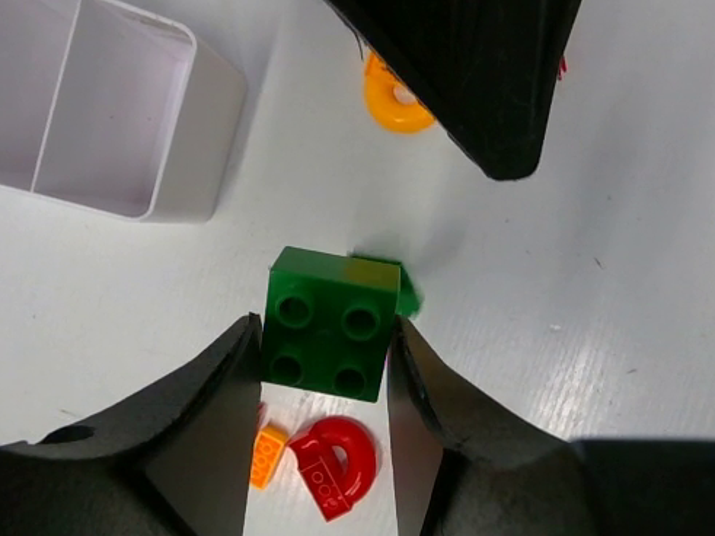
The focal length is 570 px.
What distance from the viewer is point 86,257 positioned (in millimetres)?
350

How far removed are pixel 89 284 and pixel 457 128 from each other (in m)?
0.292

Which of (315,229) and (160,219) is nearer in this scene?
(160,219)

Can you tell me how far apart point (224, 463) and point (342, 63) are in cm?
26.6

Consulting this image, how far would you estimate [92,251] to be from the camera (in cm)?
34.9

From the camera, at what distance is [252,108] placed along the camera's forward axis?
1.076 ft

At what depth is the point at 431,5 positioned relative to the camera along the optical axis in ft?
0.375

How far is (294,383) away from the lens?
13.9cm

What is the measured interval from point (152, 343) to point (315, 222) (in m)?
0.125

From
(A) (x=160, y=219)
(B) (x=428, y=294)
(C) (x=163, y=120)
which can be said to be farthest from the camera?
(C) (x=163, y=120)

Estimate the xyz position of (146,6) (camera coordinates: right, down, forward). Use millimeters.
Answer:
(-128, -158, 337)

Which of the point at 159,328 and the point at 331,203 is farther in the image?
the point at 159,328

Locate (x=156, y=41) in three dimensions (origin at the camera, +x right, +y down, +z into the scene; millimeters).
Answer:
(-104, -117, 290)

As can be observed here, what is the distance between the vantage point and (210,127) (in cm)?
29.8

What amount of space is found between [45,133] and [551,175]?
248 mm

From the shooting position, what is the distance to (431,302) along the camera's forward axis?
31.5 cm

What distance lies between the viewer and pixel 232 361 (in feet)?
0.356

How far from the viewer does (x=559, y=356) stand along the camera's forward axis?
1.001ft

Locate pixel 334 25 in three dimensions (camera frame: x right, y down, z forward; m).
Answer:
(-0.013, -0.137, 0.318)

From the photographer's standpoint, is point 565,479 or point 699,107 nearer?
point 565,479

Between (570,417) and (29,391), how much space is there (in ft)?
1.077

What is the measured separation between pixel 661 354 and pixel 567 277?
0.203ft

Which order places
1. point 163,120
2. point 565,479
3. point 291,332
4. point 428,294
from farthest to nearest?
point 163,120 → point 428,294 → point 291,332 → point 565,479
